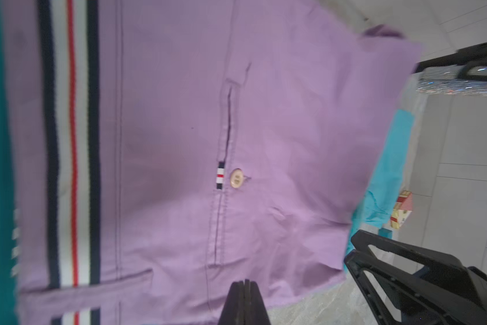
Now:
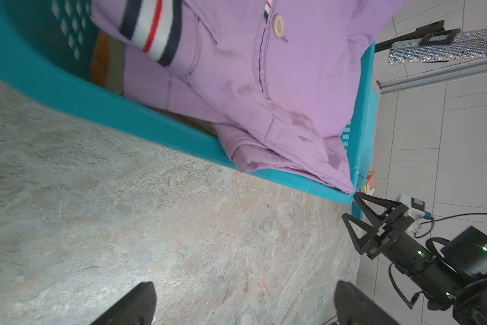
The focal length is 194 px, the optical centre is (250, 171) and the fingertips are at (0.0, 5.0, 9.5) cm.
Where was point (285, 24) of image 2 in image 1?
[246, 168]
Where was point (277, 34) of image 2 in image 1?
[235, 186]
